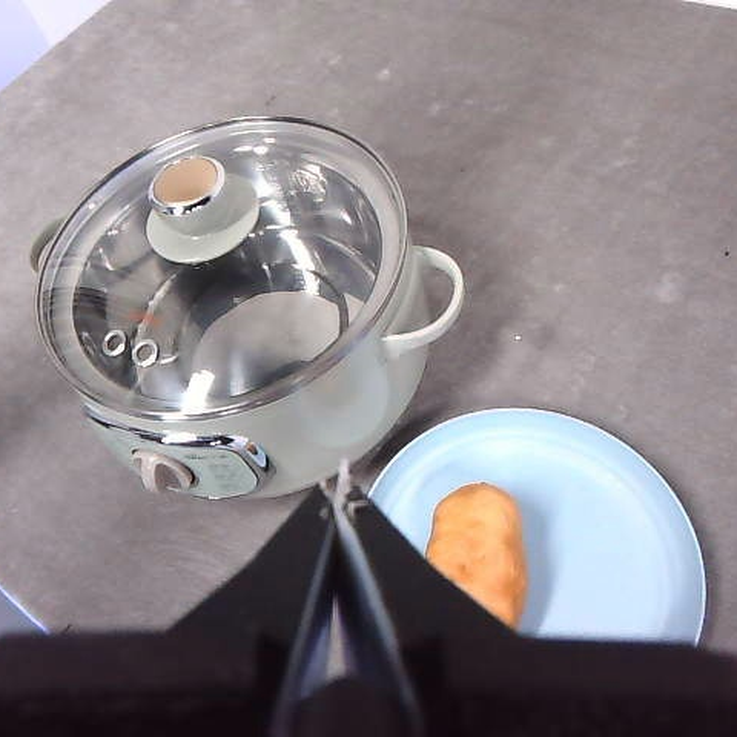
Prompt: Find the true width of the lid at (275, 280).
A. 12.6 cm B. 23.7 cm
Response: B

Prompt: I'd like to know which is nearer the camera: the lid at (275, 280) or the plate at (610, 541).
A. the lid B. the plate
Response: B

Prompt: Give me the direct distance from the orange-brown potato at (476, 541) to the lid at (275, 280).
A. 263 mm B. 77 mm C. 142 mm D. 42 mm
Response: A

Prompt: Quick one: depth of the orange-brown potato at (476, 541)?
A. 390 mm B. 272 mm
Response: A

